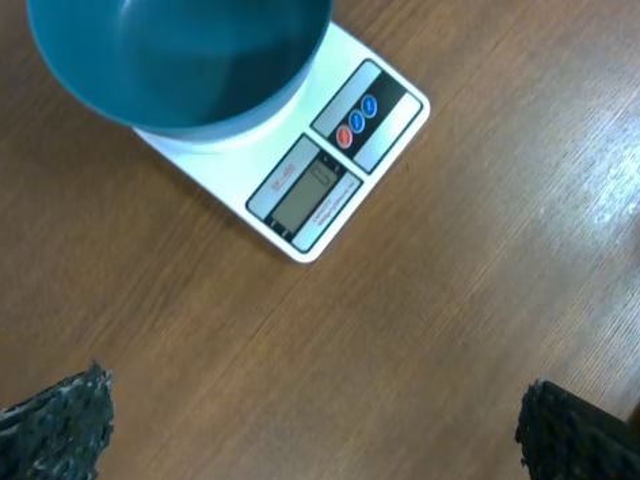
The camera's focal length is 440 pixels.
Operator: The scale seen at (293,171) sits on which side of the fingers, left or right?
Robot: For the scale seen at (293,171), it's left.
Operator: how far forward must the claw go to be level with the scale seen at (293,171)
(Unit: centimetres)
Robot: About 23 centimetres along the axis.
